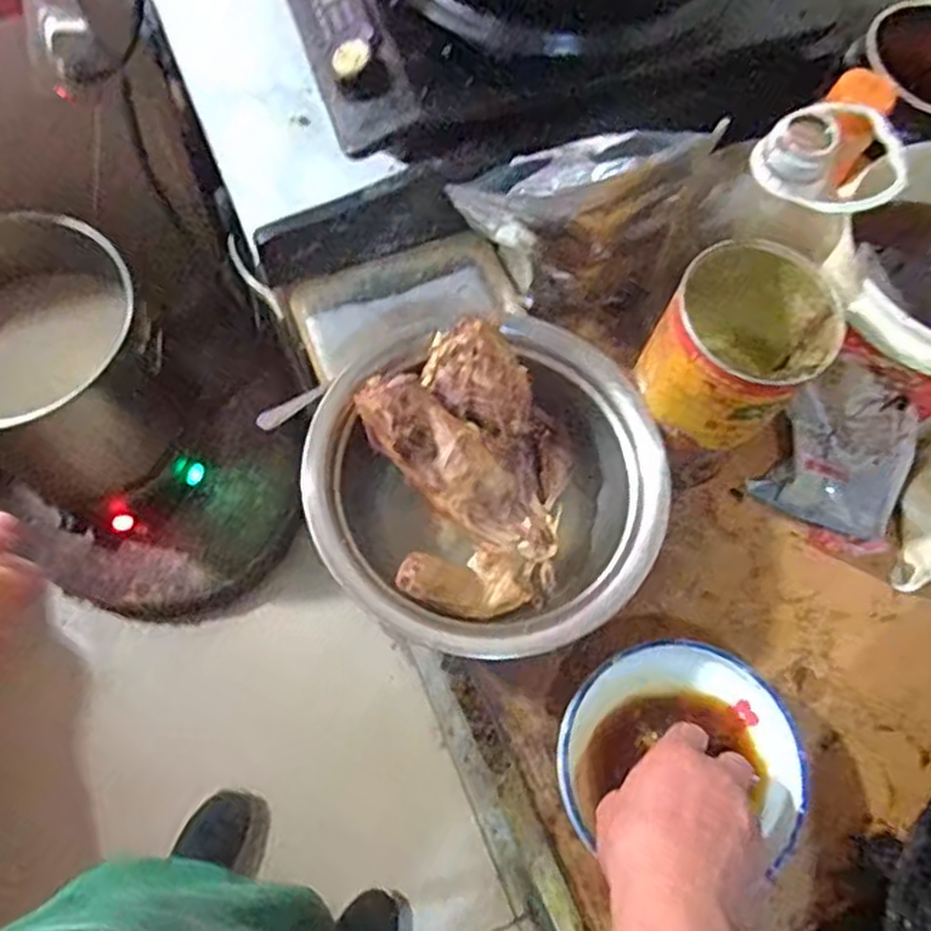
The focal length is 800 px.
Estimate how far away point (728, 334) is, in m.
0.487
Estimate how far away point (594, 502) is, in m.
0.523
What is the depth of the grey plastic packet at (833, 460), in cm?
60.5
